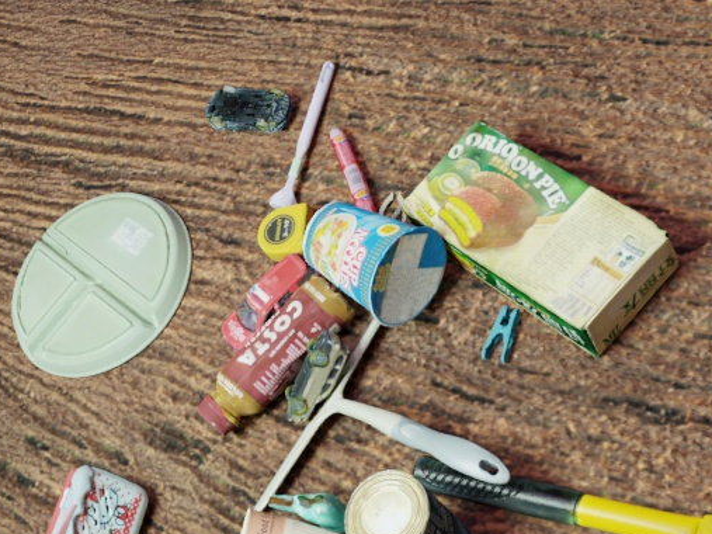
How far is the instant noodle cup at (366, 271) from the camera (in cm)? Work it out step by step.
Opposite edges: (321, 208), (432, 298)
Physical size ≈ 13.3 cm
Apparent size = √((432 − 321)² + (298 − 208)²) = 143 px
Focal length ≈ 1290 px
Distance = focal length × physical size ÷ apparent size = 1290 × 13.3 ÷ 143 = 120.0 cm
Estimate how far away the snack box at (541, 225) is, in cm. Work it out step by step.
Opposite edges: (438, 162), (646, 304)
Physical size ≈ 22.8 cm
Apparent size = √((646 − 438)² + (304 − 162)²) = 252 px
Distance = focal length × physical size ÷ apparent size = 1290 × 22.8 ÷ 252 = 116.7 cm
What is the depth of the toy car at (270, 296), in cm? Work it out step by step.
Opposite edges: (301, 256), (225, 341)
Physical size ≈ 11.3 cm
Apparent size = √((301 − 225)² + (341 − 256)²) = 114 px
Distance = focal length × physical size ÷ apparent size = 1290 × 11.3 ÷ 114 = 127.9 cm
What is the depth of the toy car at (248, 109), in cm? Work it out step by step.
Opposite edges: (206, 106), (290, 113)
Physical size ≈ 9.3 cm
Apparent size = √((290 − 206)² + (113 − 106)²) = 84 px
Distance = focal length × physical size ÷ apparent size = 1290 × 9.3 ÷ 84 = 142.8 cm
